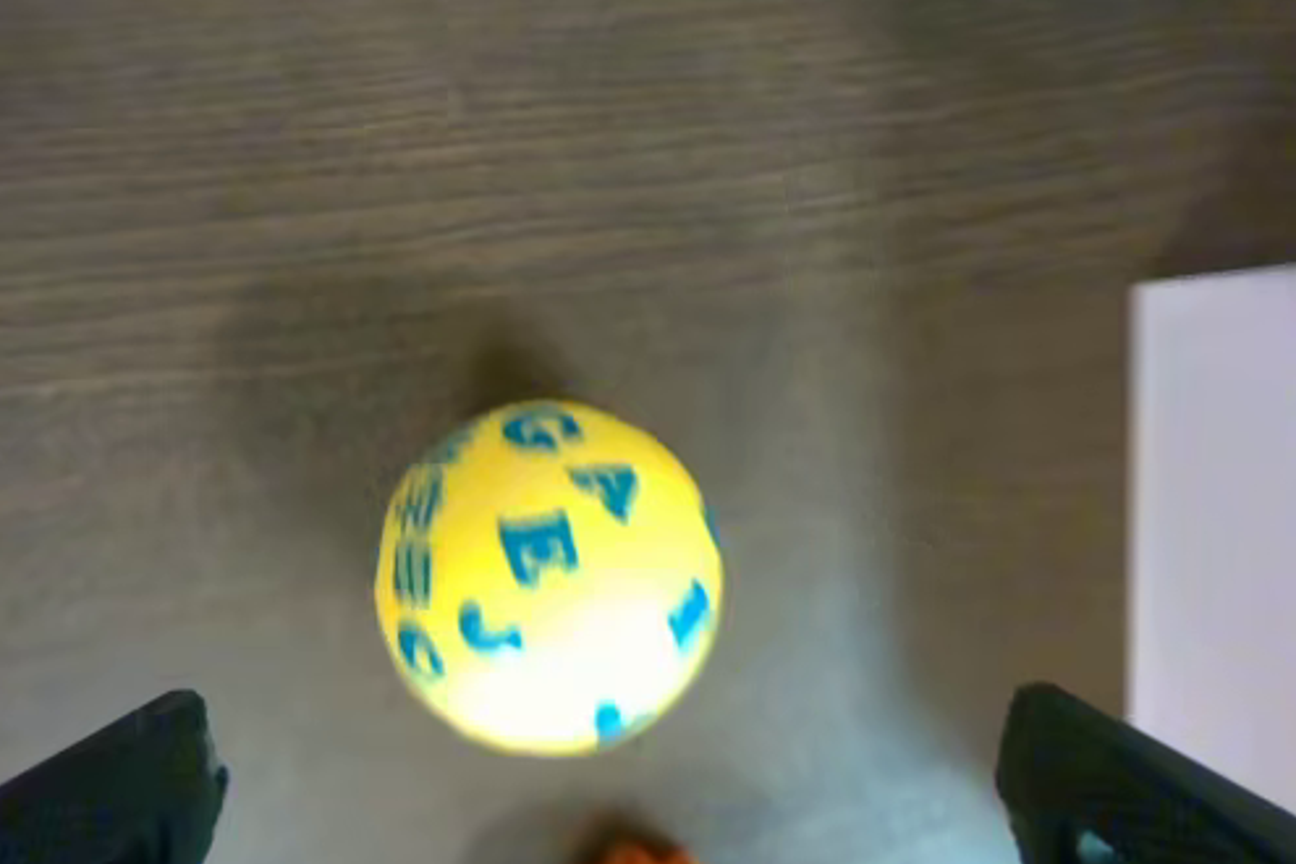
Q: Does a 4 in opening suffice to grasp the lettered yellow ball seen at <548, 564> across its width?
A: Yes
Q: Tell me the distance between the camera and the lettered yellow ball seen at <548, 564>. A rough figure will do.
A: 5 in
